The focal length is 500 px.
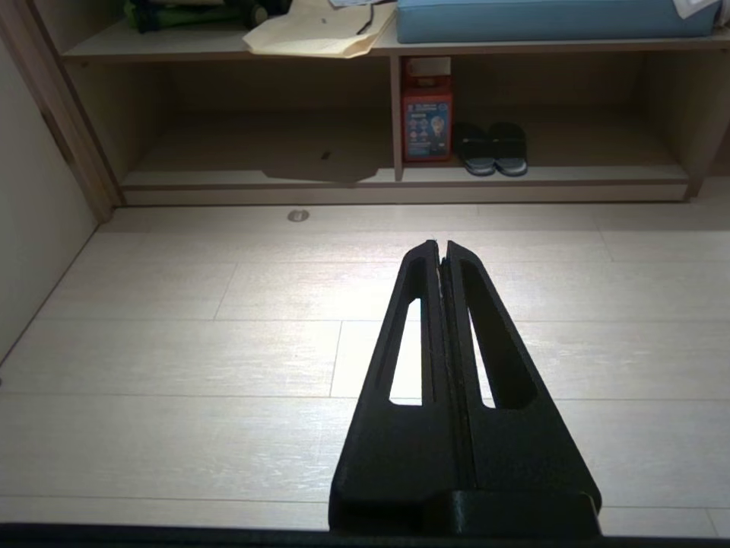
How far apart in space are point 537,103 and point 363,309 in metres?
1.03

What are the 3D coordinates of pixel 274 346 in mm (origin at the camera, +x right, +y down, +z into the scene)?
(-186, 151, 1045)

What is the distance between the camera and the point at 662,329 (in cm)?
98.9

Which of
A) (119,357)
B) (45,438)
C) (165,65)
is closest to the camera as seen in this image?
(45,438)

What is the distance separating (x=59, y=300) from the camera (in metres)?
1.21

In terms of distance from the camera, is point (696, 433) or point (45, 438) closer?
point (696, 433)

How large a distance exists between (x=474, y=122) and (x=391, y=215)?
484 mm

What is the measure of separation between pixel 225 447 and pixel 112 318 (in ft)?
1.52

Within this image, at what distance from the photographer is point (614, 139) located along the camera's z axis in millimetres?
1444

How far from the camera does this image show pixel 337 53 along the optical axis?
1.08 metres

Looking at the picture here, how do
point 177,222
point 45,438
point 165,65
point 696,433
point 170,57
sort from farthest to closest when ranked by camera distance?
point 165,65, point 177,222, point 170,57, point 45,438, point 696,433

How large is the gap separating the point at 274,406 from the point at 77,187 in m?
0.85

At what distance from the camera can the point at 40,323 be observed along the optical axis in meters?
1.16

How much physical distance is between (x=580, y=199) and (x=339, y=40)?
2.484ft

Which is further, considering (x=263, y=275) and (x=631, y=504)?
(x=263, y=275)

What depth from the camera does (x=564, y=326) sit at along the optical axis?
1.01 metres

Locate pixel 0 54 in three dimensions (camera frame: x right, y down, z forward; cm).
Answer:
(-77.9, -47.0, 111.5)

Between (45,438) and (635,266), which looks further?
(635,266)

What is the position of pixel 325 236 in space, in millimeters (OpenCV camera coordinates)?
(-98, -100, 1317)

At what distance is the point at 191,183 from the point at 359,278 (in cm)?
59.5

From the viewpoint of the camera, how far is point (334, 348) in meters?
1.03

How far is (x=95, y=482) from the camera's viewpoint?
866 millimetres

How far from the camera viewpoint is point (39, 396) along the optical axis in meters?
1.01
